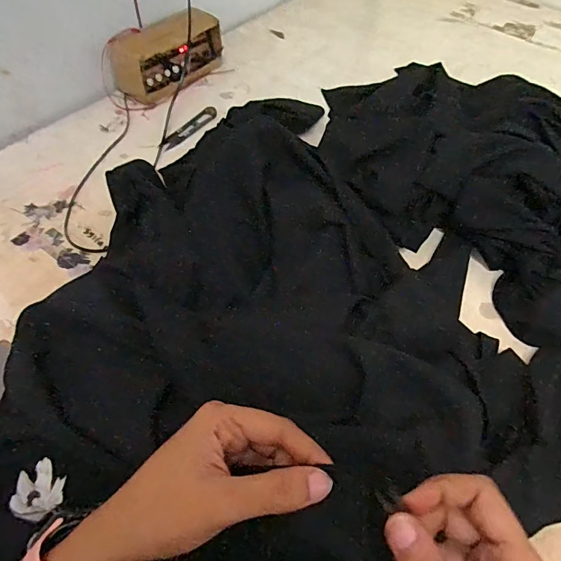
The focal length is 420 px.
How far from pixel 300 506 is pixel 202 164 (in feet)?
1.304

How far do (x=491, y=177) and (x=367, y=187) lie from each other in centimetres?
15.2

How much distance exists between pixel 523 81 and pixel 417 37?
29.6 cm

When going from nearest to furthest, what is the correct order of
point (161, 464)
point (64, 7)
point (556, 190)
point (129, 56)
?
point (161, 464) → point (556, 190) → point (64, 7) → point (129, 56)

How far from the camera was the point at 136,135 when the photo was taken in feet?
2.064

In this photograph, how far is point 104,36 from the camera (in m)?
0.648

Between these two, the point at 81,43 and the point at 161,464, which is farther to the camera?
the point at 81,43

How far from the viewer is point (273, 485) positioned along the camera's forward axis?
8.82 inches

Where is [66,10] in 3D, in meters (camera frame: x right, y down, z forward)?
(-0.295, -0.373, 0.582)

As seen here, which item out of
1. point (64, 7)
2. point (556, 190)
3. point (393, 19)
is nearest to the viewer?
point (556, 190)

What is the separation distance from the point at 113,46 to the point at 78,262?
14.52 inches

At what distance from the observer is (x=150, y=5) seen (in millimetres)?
673

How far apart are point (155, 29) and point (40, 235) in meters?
0.365

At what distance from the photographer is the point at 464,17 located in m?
0.888

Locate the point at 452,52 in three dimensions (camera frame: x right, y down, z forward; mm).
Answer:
(332, -440, 801)

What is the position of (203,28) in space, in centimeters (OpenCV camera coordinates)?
(-12.4, -40.8, 68.0)

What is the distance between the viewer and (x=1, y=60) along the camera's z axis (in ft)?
1.783

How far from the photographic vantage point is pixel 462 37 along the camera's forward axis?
0.838 meters

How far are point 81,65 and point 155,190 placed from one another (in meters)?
0.321

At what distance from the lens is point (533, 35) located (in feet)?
2.755

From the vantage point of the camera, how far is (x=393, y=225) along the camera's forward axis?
0.497 meters

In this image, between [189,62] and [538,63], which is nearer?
[189,62]

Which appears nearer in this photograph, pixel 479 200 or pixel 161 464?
pixel 161 464
